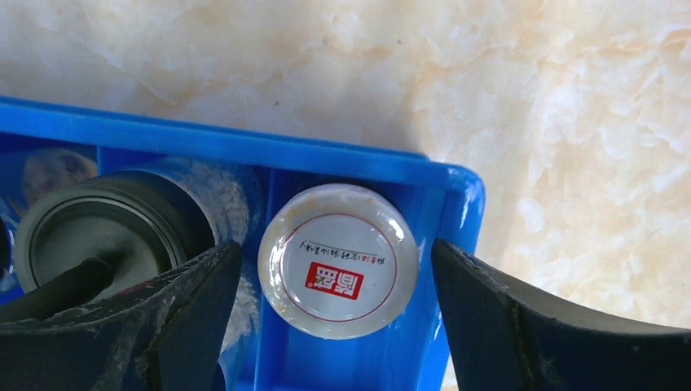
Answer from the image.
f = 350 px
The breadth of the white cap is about 6.0 centimeters.
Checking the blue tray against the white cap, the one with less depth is the white cap.
